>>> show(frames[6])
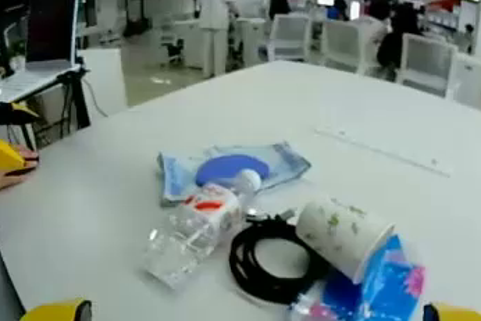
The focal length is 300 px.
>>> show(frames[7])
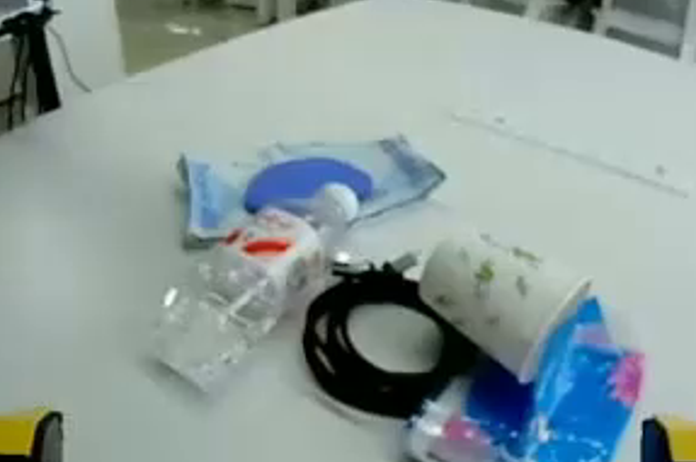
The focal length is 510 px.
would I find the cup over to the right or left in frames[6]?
right

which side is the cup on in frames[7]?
right

